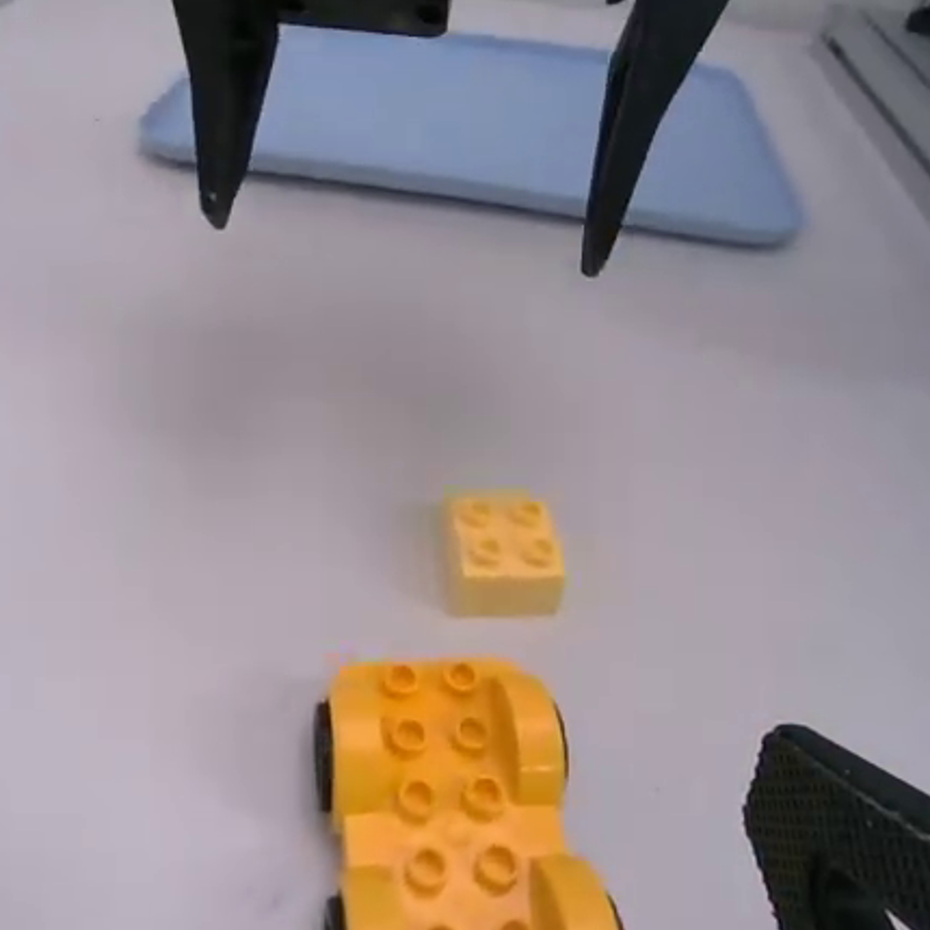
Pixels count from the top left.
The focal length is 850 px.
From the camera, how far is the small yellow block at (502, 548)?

26.1 centimetres

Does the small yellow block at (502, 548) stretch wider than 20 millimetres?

yes

